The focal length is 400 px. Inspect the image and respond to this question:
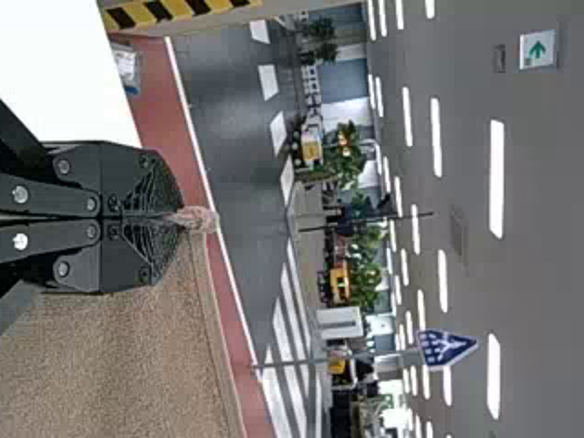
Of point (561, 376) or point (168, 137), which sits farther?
point (561, 376)

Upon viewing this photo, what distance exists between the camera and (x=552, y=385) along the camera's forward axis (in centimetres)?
347.4

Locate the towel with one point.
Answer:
[112, 364]

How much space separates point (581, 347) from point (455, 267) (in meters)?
3.274

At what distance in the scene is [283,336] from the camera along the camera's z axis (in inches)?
206.25

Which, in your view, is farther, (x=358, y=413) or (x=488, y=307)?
(x=358, y=413)

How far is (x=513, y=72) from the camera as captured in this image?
3.361 m

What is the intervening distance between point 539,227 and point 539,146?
70.7cm

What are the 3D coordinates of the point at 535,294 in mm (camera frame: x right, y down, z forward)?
(2298, 716, 3574)

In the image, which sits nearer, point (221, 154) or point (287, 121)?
point (221, 154)

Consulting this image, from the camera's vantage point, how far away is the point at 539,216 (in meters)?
3.290

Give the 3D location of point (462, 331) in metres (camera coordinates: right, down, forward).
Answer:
(2.785, 1.832, 6.270)

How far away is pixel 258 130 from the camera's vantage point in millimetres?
5629

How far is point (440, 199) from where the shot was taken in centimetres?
657.9

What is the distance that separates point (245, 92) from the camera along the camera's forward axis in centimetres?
516.4

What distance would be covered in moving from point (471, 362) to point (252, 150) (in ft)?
14.907

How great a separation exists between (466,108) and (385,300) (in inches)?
268.17

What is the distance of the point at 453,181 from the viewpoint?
18.758 feet
